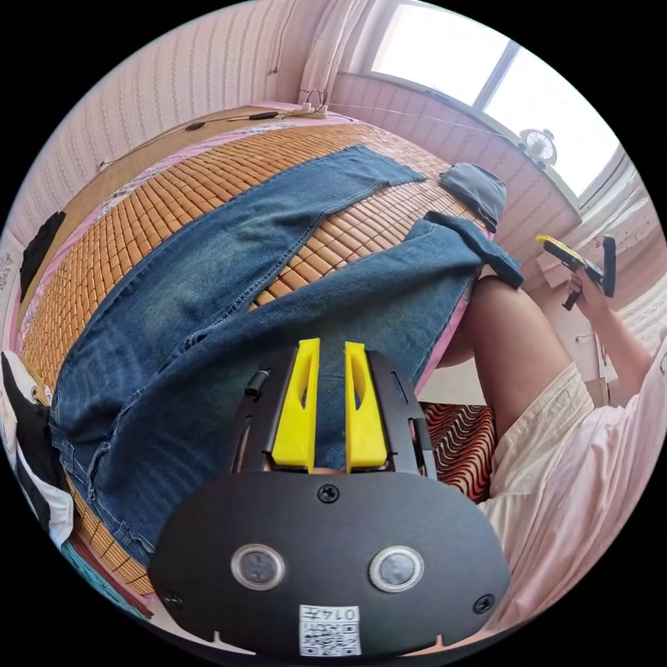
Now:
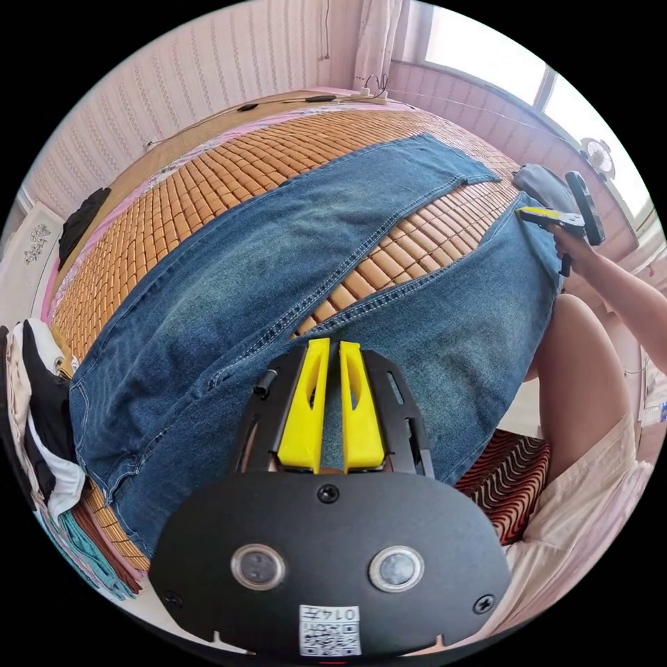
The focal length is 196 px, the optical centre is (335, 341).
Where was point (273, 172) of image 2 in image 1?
[213, 198]
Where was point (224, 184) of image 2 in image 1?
[170, 211]
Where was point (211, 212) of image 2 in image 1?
[160, 239]
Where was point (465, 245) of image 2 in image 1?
[384, 243]
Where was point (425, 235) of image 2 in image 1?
[350, 236]
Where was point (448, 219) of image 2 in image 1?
[371, 222]
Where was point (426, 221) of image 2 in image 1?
[350, 225]
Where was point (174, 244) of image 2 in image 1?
[128, 270]
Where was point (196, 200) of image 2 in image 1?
[146, 227]
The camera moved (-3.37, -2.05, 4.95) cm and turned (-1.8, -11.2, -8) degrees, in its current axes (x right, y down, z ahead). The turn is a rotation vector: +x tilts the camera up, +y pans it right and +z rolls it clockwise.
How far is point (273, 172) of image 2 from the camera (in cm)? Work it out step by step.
Match in image 1: (213, 198)
Lens distortion: too large to triangulate
Depth by eye ≈ 32.9 cm
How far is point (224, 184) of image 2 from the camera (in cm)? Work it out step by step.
Match in image 1: (170, 211)
Lens distortion: too large to triangulate
Depth by eye ≈ 32.1 cm
